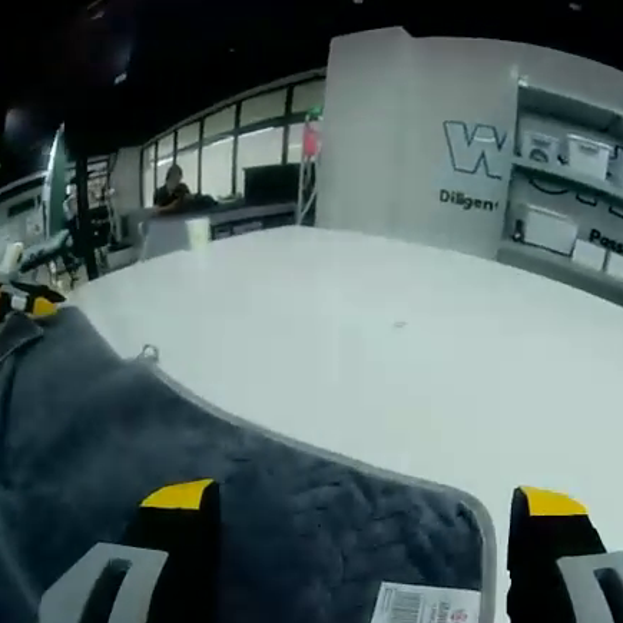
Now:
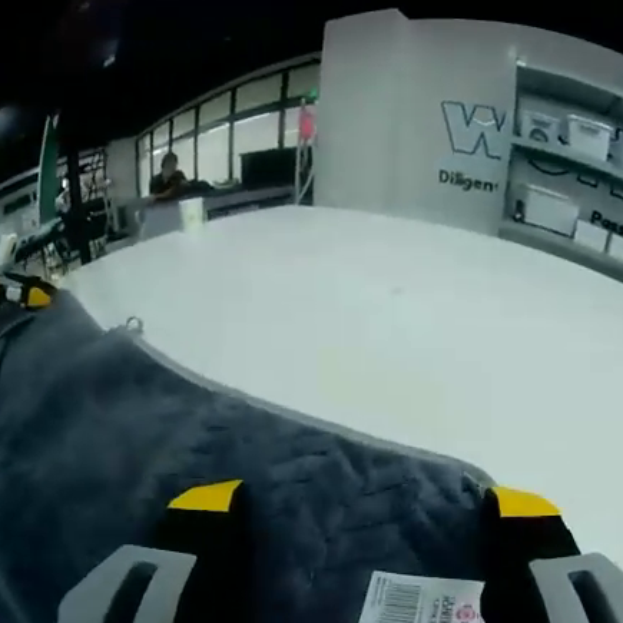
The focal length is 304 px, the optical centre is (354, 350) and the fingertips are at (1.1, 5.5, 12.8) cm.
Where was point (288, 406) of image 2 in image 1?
[303, 439]
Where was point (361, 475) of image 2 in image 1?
[370, 503]
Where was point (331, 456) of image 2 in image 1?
[344, 486]
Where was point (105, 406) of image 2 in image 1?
[130, 434]
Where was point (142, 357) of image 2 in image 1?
[163, 389]
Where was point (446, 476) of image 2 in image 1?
[443, 503]
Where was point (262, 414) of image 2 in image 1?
[280, 447]
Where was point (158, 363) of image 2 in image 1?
[179, 396]
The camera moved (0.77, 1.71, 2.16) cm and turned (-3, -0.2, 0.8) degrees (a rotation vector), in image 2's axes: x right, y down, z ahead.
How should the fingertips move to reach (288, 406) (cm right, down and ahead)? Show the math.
Same point in image 1: (303, 439)
Lens distortion: small
Without the rotation = (303, 439) rotated by (3, 0.2, -0.8) degrees = (306, 423)
Disparity in x = 306 - 288 = 18 px
Pixels from centre = 306 - 354 = -48 px
Depth = (focal length * move right - pixels from centre * move ahead) / disparity = (304 * 0.77 - (-48) * 2.16) / 18 = (234.08 - (-103.68)) / 18 = 337.76 / 18 = 18.8 cm
Right of the camera = (x - centre x) * depth / focal length = (288 - 354) * 18.8 / 304 = -4.1 cm
Down from the camera = (y - centre y) * depth / focal length = (406 - 350) * 18.8 / 304 = 3.5 cm
From the fingertips = (right, down, depth) - fingertips = (-4.1, 3.5, 18.8) - (1.1, 5.5, 12.8) = (-5.2, -2.0, 6.0) cm
Would closing now pinch that exact spot? no
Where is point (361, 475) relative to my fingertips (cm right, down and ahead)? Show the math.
Same point in image 1: (370, 503)
Lens distortion: too large to triangulate
Depth: about 13.7 cm
Right of the camera: about 0.3 cm
Down from the camera: about 6.0 cm
From the fingertips = (right, down, depth) - fingertips = (0.3, 6.0, 13.7) - (1.1, 5.5, 12.8) = (-0.8, 0.5, 0.9) cm
Would closing now pinch that exact spot? maybe
